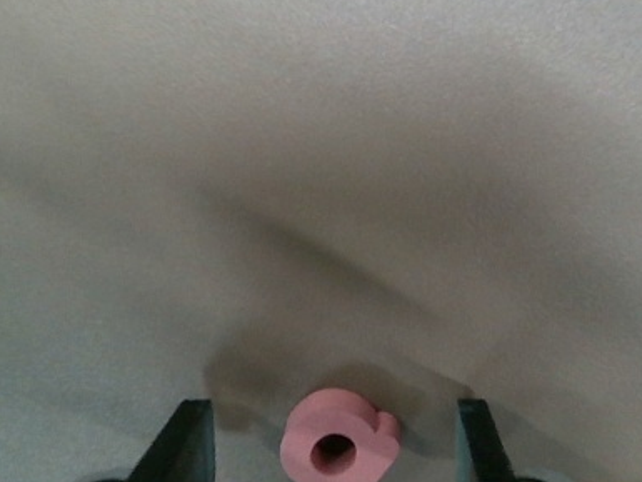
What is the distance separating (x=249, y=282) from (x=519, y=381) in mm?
67

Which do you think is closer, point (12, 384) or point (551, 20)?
point (551, 20)

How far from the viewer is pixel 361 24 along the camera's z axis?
12.7cm

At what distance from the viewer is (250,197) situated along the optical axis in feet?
0.468

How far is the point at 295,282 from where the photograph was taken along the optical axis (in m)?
0.148

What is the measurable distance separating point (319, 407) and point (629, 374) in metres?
0.072

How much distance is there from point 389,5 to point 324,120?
0.027 meters

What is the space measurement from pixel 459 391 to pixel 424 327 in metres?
0.018

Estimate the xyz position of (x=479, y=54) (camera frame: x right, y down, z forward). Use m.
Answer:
(0.032, -0.038, 0.126)

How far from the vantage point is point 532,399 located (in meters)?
0.152

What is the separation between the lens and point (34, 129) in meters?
0.143

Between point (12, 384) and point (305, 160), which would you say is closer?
point (305, 160)

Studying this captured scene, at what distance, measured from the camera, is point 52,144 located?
0.471 feet

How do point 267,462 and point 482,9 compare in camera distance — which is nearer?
point 482,9

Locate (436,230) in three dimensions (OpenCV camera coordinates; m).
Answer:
(0.025, -0.002, 0.140)

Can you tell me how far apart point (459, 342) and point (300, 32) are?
0.078m

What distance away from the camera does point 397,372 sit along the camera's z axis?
0.154 metres

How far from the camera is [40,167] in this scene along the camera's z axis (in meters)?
0.146

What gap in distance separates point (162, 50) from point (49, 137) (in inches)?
1.27

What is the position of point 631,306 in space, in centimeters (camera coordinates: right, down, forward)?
(7.0, 1.5, 14.1)

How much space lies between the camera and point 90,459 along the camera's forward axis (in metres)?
0.172
